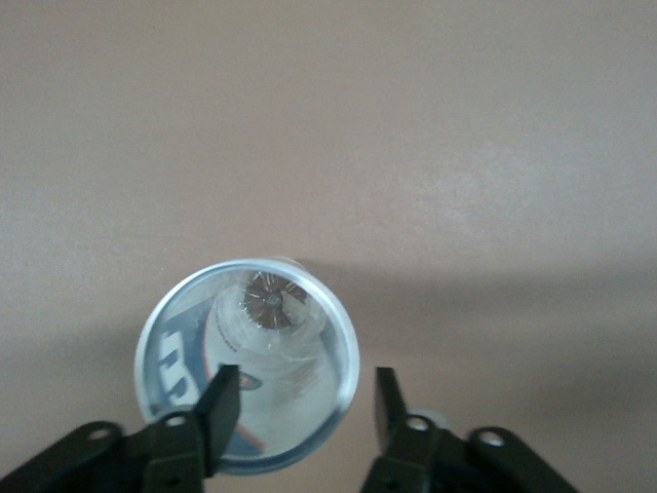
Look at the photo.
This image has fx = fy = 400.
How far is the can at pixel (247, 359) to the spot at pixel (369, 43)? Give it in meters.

0.295

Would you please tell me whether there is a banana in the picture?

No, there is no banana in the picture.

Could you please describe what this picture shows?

A see-through round container with printing on its side sits on a plain beige-grey surface, with two black gripper fingers reaching in from the bottom edge.

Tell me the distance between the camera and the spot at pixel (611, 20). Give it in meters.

0.381

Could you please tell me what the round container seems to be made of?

It seems to be made of clear plastic.

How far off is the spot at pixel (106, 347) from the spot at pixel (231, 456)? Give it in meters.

0.235

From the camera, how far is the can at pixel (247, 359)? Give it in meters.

0.250

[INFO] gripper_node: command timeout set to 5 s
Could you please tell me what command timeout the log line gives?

The command timeout is 5 s.

